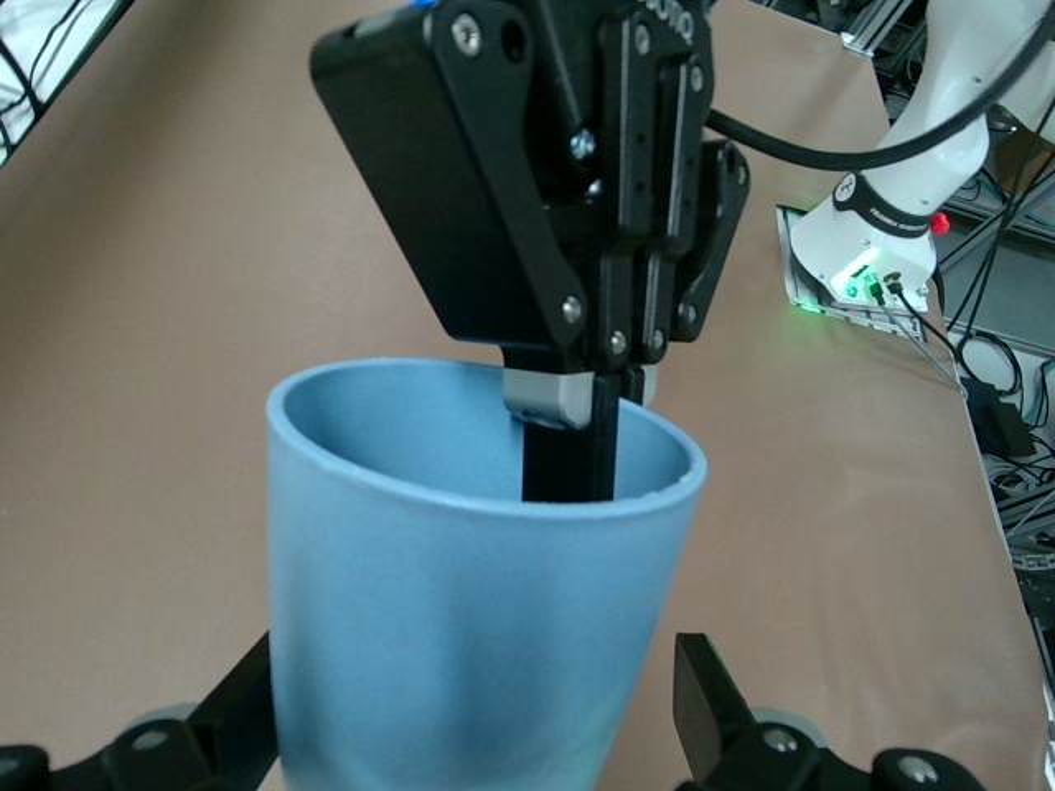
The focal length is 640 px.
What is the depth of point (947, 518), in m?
0.761
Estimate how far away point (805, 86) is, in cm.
117.0
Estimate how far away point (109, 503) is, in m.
0.533
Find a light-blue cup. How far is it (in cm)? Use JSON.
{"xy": [464, 627], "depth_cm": 10.7}
